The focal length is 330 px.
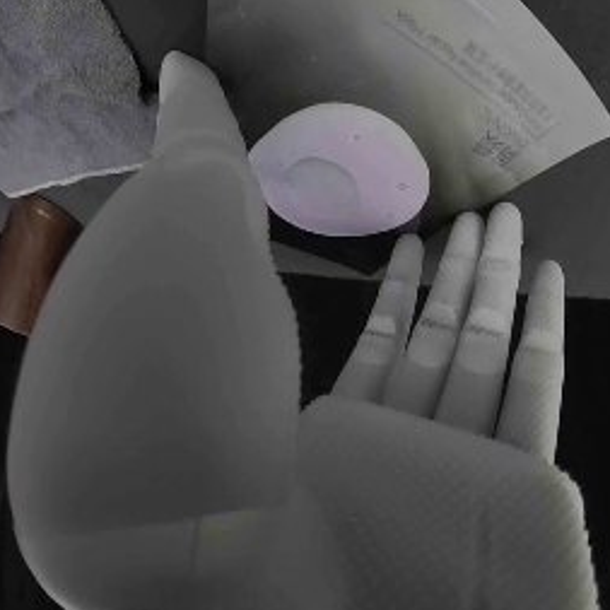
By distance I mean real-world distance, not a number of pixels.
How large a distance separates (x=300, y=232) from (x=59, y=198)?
24.3 centimetres

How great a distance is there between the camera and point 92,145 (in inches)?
6.12

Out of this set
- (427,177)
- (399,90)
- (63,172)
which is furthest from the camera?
(63,172)

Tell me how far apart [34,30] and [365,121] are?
0.14m

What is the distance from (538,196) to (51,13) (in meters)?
0.22

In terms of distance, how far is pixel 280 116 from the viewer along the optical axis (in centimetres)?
11.9

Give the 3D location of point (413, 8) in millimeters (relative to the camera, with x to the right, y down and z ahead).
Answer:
(30, -63, 69)

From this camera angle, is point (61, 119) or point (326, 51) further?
point (61, 119)

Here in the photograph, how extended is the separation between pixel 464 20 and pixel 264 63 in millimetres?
66

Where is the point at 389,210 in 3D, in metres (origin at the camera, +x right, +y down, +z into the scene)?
(0.043, -0.037, 0.158)

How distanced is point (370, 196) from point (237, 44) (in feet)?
0.27

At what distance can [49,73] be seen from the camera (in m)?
0.10

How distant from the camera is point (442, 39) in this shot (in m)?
0.07

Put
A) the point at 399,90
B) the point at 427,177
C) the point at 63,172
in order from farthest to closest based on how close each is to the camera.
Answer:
1. the point at 63,172
2. the point at 427,177
3. the point at 399,90

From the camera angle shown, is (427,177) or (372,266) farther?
(372,266)

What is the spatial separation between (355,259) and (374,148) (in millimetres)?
115

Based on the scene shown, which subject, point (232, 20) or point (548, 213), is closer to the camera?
point (232, 20)

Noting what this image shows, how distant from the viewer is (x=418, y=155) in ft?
0.39

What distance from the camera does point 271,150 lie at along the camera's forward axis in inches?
5.22

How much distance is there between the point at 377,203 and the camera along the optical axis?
5.98 inches

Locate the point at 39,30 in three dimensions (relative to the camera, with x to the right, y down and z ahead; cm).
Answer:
(-10.8, -8.3, 8.3)

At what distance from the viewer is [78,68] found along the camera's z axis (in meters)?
0.10

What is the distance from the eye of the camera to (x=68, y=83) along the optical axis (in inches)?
4.20
